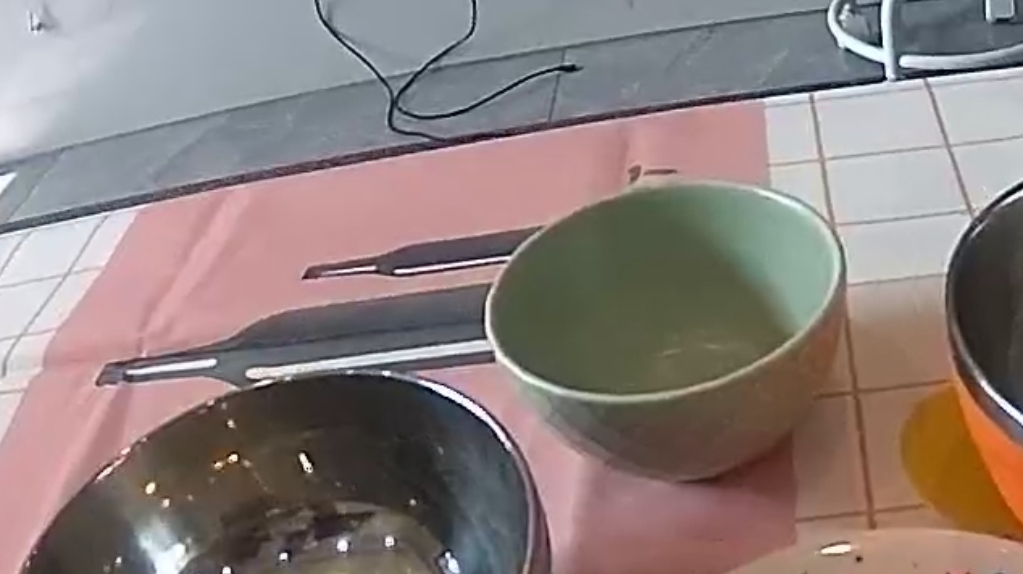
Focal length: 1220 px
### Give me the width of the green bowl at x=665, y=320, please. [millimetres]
That'd be about 93 millimetres.

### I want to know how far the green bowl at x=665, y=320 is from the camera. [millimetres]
351 millimetres, roughly.

